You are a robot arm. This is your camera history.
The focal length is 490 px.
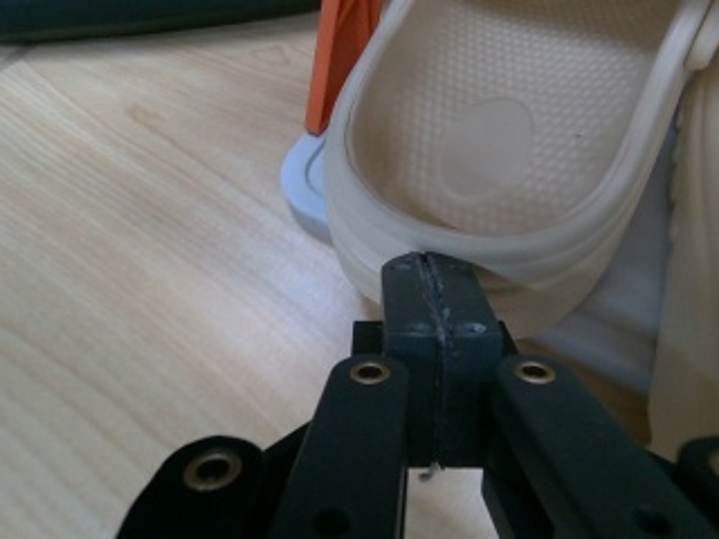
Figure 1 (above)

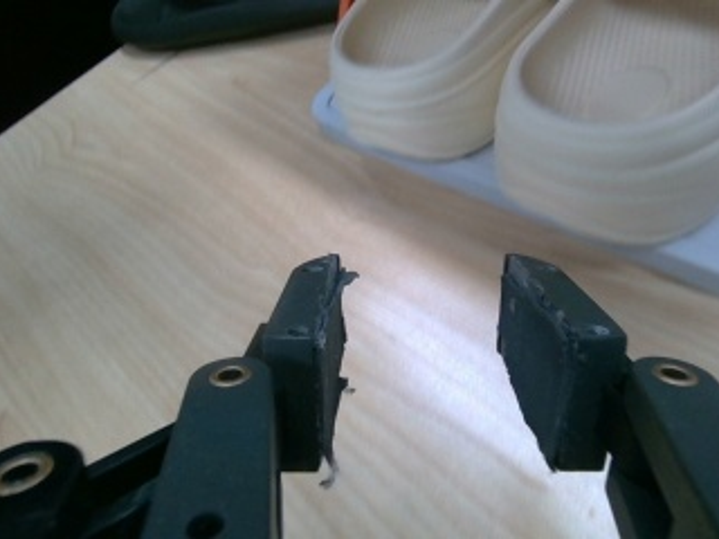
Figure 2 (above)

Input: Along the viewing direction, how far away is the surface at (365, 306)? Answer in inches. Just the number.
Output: 8.2
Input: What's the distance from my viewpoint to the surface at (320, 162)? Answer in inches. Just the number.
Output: 10.7
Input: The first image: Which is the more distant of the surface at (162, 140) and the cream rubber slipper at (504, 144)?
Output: surface at (162, 140)
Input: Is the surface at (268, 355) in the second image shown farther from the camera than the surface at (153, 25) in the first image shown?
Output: No.
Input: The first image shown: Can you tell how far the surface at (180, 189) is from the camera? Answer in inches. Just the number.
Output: 8.0
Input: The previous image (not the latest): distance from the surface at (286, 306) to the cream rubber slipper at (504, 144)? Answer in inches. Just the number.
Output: 3.5
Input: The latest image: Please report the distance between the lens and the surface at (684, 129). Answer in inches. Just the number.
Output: 5.4
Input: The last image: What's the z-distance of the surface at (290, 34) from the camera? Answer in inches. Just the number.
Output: 14.3
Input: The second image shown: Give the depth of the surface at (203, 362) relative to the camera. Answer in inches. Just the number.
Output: 8.6
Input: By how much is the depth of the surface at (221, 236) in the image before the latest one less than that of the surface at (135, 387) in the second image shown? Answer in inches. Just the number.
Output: 1.3
